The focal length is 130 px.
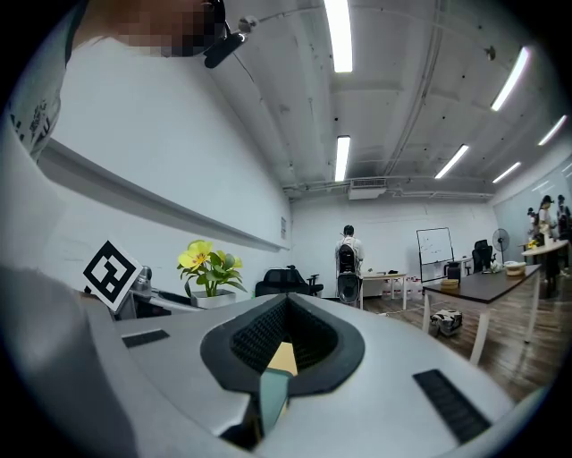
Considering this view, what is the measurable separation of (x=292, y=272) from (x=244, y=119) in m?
2.34

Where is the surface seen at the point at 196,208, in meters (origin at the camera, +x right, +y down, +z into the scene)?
(-0.812, -0.170, 1.086)

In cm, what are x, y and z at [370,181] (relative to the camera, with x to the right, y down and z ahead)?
(222.7, -123.2, 314.9)

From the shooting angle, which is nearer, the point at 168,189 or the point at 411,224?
the point at 168,189

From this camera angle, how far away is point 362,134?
7.300ft

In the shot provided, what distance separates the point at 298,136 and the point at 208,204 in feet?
6.93

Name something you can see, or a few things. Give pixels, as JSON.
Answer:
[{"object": "flower", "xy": [207, 263]}]

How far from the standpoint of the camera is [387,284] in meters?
2.98

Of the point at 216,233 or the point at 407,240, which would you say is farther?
the point at 407,240

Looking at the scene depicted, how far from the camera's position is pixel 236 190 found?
1687 mm

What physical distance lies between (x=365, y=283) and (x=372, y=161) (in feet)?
10.12

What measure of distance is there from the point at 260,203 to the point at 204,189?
4.005ft

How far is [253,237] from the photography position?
2.15m

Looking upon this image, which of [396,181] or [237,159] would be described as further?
[396,181]

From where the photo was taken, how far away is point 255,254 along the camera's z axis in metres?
2.30

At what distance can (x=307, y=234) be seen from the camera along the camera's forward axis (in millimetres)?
4096

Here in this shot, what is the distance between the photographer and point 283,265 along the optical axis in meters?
3.63

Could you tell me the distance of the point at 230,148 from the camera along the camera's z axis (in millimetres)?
1555
